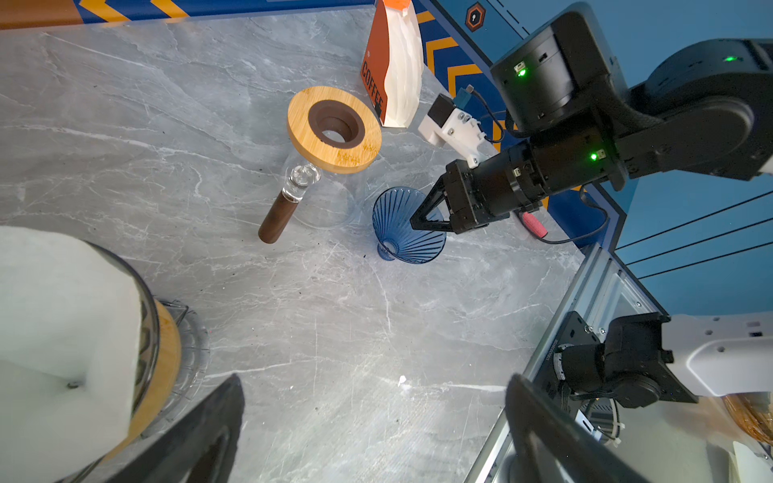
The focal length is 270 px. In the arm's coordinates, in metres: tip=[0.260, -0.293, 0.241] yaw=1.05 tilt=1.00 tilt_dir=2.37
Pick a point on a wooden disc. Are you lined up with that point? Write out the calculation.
Wooden disc: at (323, 108)
Going straight down, the gripper lands at: (294, 391)
Offset right in the image ≈ -0.019 m (as if seen from straight overhead; perspective puts the point's pixel right of the landing spot)
Offset up in the image ≈ 0.245 m
Image right, in the arm's axes = (cos(yaw), sin(yaw)) = (cos(1.05), sin(1.05)) = (0.498, 0.867)
Image up, in the arm's axes = (-sin(yaw), cos(yaw)) = (-0.867, 0.498)
Move = offset right × image right + offset up × image up = -0.019 × (0.498, 0.867) + 0.245 × (-0.867, 0.498) = (-0.222, 0.106) m
Target = tip + move = (0.260, -0.293) + (-0.222, 0.106) = (0.038, -0.187) m
Length of the move = √((-0.222)² + 0.106²) = 0.246 m
Lined up (within 0.02 m)? 0.246 ≥ 0.02, so no
